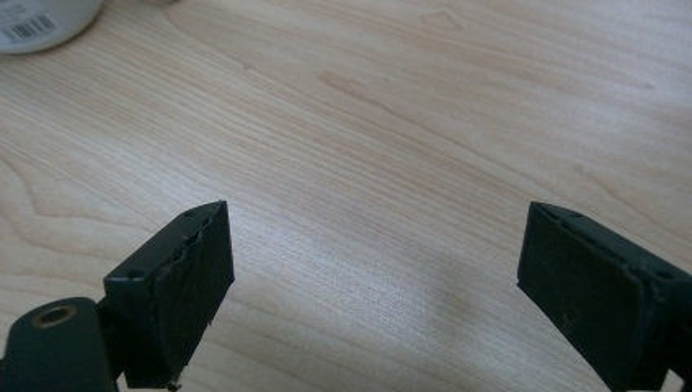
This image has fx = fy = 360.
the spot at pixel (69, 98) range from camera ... 6 inches
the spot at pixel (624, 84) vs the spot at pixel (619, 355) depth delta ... 4 inches
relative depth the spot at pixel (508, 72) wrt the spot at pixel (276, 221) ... 1 inch
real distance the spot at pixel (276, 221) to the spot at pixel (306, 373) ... 2 inches
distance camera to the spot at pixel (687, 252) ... 5 inches
